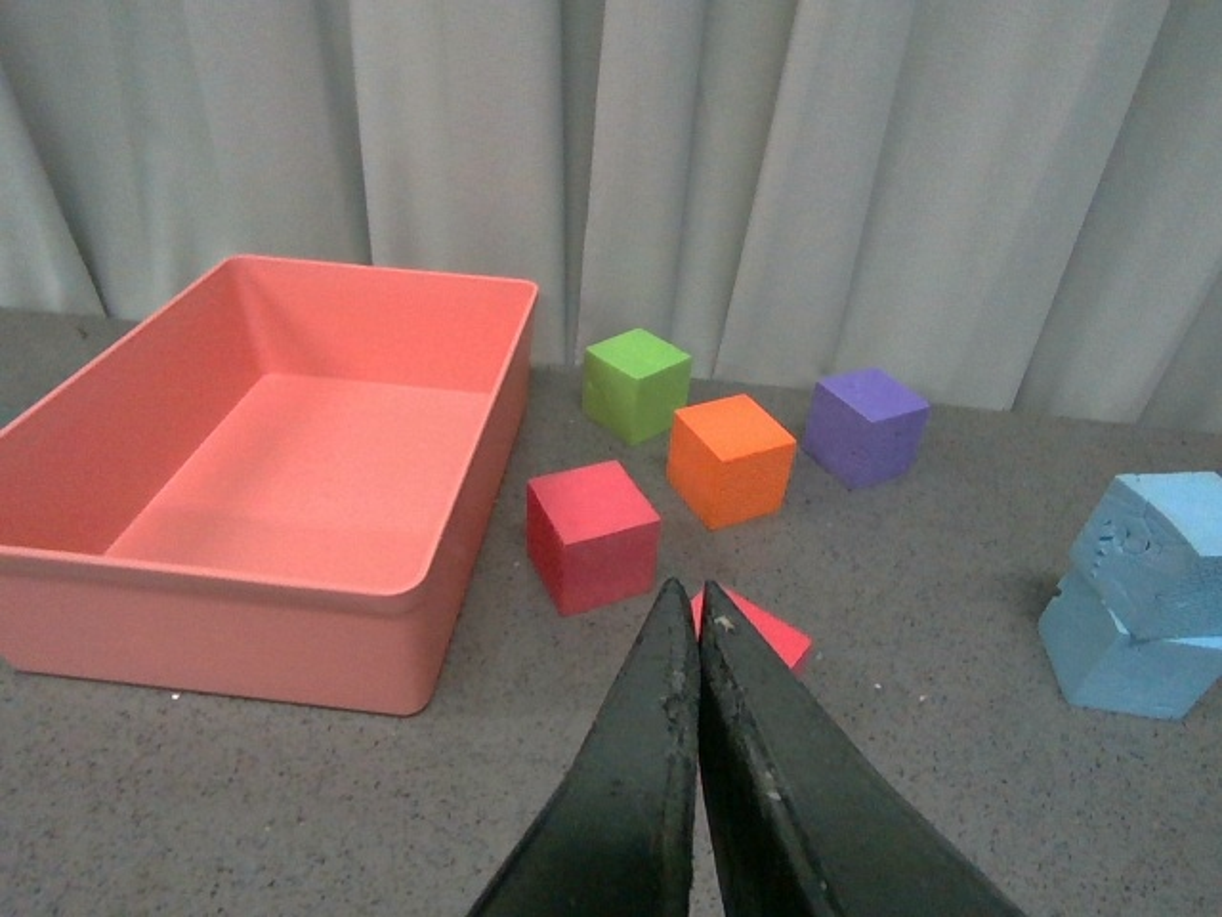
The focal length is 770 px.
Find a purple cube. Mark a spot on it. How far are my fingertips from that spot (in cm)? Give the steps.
Where the fingertips would meet: at (687, 608), depth ≈ 10.2 cm
Purple cube: at (867, 421), depth ≈ 52.8 cm
Forward = object depth − fingertip depth = 52.8 − 10.2 = 42.6 cm
Right of the fingertips ≈ 16.8 cm
Down from the fingertips ≈ -5.2 cm
Straight-line distance = √(forward² + right² + down²) = √(42.6² + 16.8² + (-5.2)²) = 46.1 cm
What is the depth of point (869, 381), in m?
0.571
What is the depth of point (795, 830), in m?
0.061
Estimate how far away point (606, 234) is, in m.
0.606
